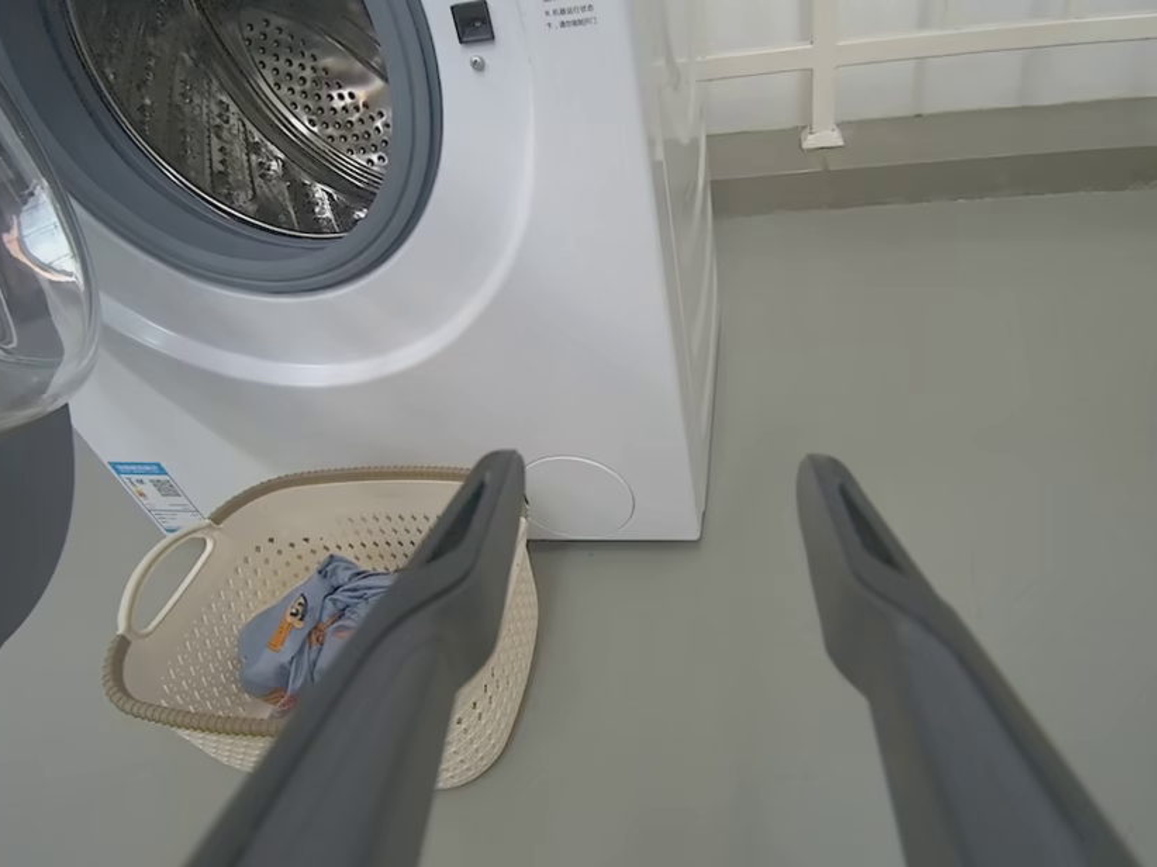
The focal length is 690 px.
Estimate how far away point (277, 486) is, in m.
0.58
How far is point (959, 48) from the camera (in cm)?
106.4
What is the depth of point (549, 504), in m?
0.59
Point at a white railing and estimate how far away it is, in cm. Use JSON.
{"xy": [1004, 30], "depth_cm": 103.5}
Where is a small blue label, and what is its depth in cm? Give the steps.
Position in the image: (154, 494)
Endpoints: (132, 462), (184, 526)
Size in pixels = √((184 − 132)² + (526 − 462)²) = 82 px
Actual size ≈ 8.3 cm
Depth = focal length × actual size ÷ size in pixels = 690 × 8.3 ÷ 82 = 69.8 cm
